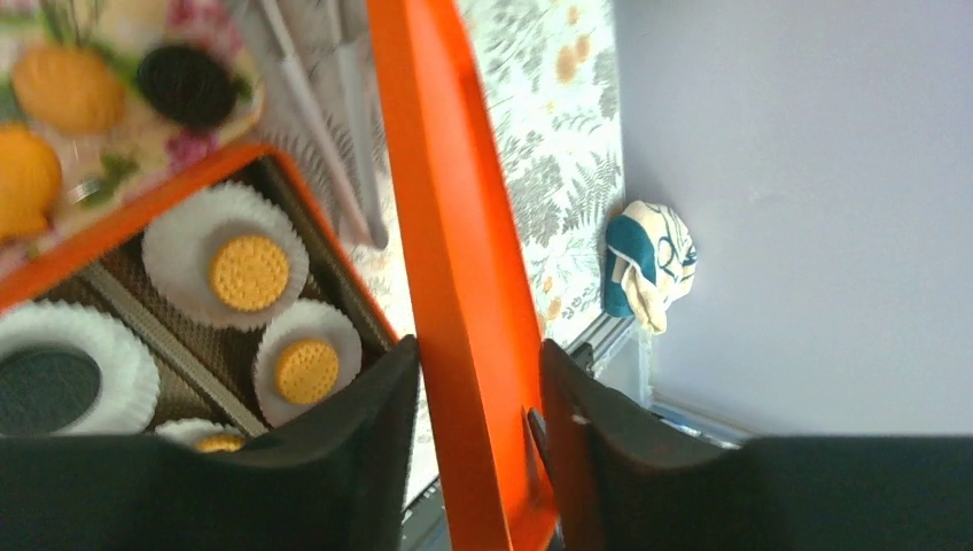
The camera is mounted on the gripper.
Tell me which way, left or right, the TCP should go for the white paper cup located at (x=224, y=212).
Left, I think.
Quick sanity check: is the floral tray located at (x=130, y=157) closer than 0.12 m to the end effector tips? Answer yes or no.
No
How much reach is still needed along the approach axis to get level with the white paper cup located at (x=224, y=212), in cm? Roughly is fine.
It's 14 cm.
